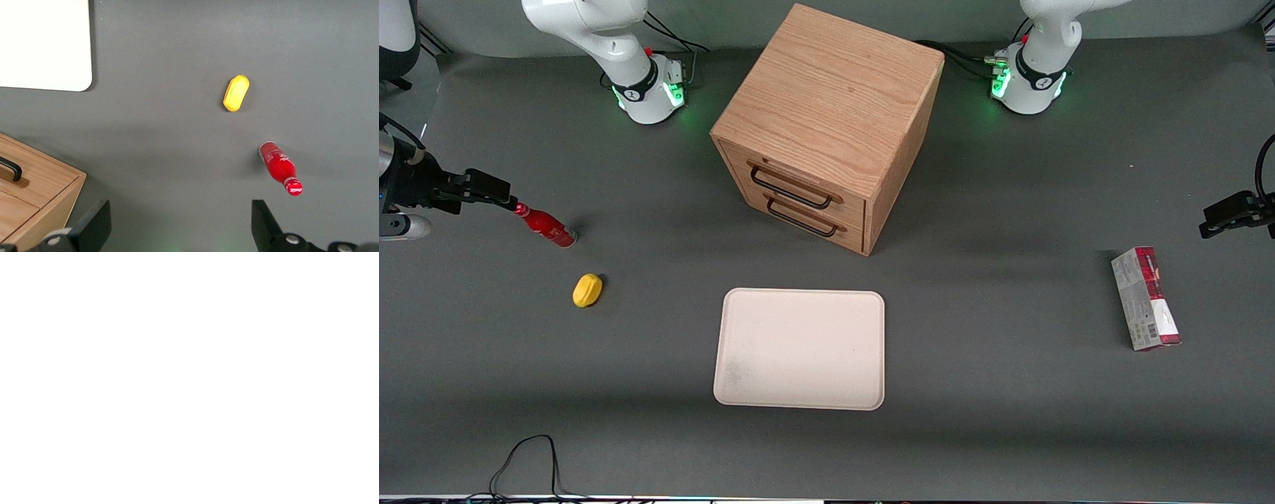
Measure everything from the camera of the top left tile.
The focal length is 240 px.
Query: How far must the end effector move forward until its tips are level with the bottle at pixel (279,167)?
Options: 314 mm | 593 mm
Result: 314 mm
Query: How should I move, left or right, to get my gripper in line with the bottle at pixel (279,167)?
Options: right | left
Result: right
